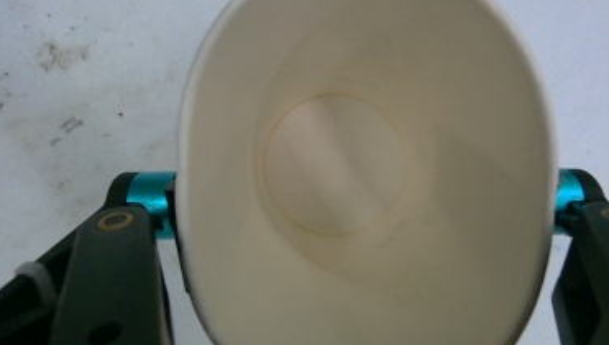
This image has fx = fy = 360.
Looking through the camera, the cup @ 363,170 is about 11.8 cm away.
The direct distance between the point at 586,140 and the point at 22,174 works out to 25.5 cm.
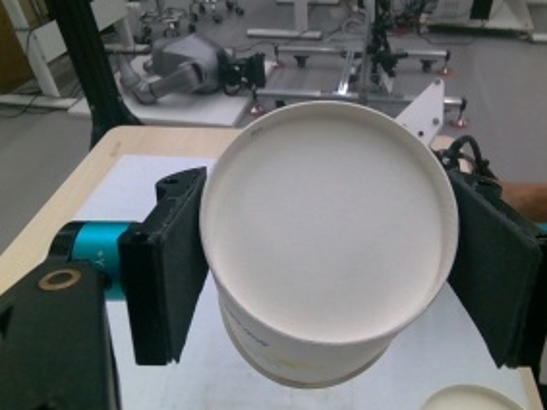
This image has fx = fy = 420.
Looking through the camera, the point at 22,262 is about 51.2 cm away.
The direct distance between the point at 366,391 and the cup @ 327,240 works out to 31.9 cm.
